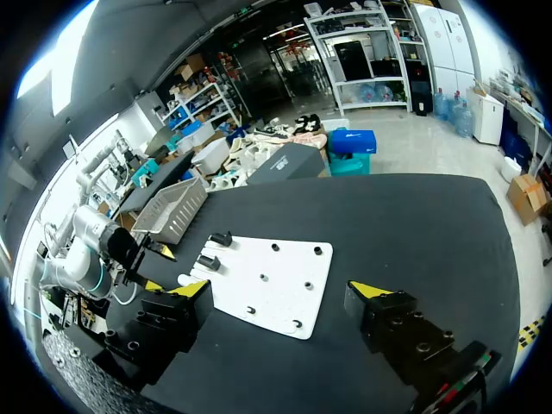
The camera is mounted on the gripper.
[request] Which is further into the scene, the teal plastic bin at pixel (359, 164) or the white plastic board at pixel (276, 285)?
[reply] the teal plastic bin
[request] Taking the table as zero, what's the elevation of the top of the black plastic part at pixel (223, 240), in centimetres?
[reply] 3.5 cm
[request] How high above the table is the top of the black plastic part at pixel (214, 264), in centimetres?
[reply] 3.8 cm
